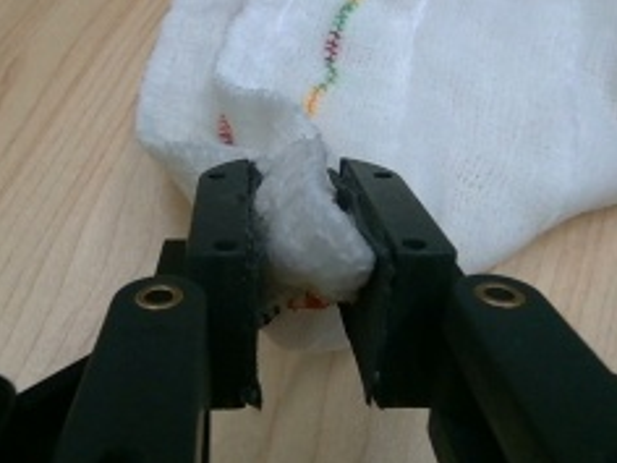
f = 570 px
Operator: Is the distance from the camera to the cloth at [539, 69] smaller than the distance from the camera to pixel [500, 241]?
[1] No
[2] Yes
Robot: 1
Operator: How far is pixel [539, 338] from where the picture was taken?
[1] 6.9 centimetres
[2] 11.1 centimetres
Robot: 1
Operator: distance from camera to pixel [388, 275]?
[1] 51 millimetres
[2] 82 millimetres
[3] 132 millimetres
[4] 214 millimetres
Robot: 2
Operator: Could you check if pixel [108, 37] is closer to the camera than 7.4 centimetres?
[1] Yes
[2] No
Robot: 2
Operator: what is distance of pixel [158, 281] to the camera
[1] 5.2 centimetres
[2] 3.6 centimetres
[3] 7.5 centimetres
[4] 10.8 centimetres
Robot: 3
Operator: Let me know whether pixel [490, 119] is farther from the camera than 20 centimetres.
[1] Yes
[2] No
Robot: 2
